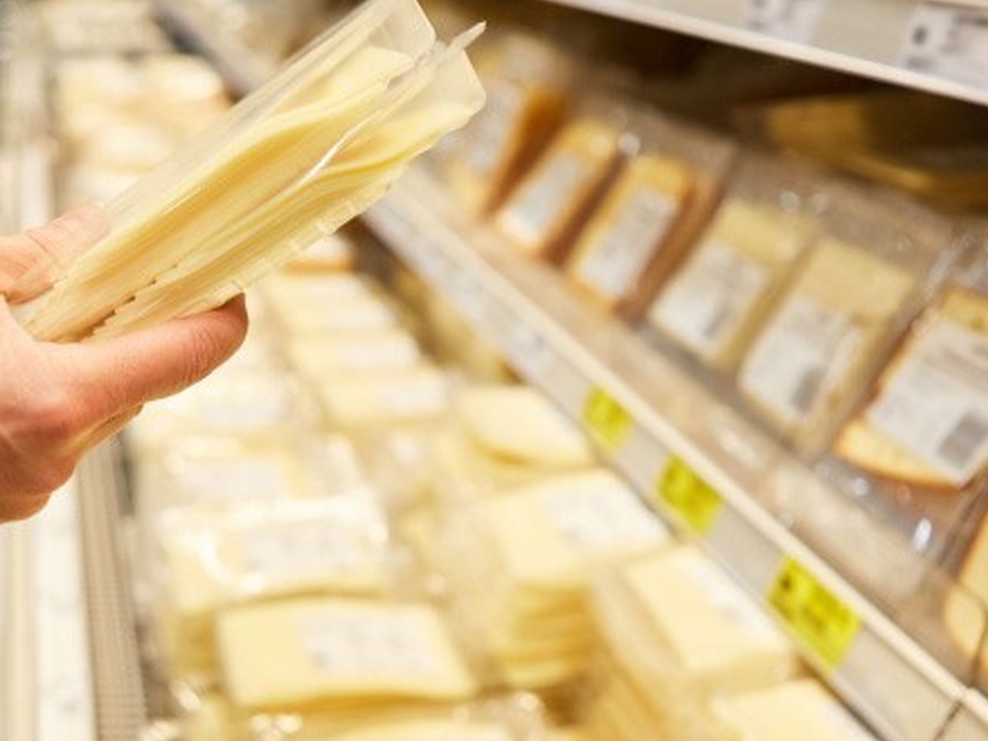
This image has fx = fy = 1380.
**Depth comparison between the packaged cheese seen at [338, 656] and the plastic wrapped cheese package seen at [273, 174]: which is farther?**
the packaged cheese

